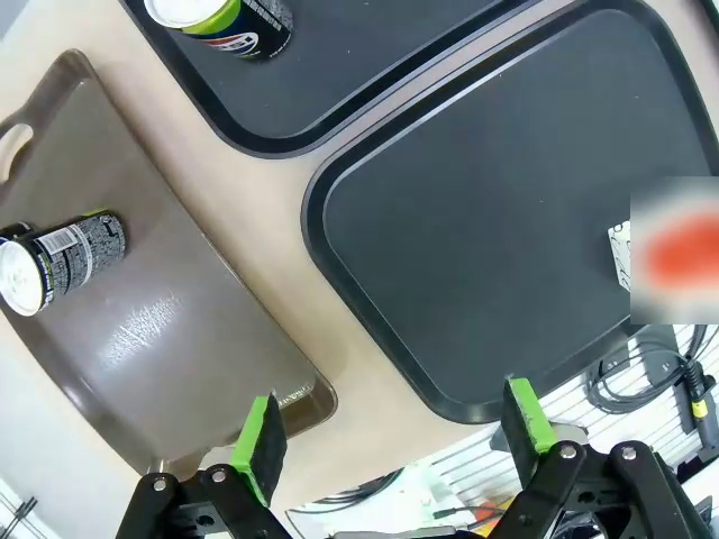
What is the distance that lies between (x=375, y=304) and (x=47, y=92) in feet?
1.078

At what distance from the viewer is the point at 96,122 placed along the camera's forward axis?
0.257 metres

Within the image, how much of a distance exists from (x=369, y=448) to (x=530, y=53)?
1.248 feet

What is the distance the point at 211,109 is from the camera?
0.861 ft

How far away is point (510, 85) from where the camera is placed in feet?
0.856

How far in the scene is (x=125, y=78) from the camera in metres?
0.248

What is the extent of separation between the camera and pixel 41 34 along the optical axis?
0.732 ft

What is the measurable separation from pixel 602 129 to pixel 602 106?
20mm

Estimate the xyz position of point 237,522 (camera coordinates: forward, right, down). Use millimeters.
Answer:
(100, -33, 71)

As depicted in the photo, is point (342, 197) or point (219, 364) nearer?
point (342, 197)

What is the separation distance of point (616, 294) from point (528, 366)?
109mm

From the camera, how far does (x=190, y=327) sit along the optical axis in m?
0.318

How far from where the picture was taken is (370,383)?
1.158 feet

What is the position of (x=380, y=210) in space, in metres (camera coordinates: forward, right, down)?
(0.293, 0.021, -0.049)

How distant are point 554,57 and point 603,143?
0.082 meters

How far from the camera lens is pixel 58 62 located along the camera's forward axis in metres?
0.235

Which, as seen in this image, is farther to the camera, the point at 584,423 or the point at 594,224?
the point at 584,423

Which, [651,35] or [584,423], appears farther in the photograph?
[584,423]

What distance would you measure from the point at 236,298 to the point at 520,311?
0.778 feet

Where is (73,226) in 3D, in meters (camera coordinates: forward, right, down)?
(0.247, -0.202, -0.038)

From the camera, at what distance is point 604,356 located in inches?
12.21
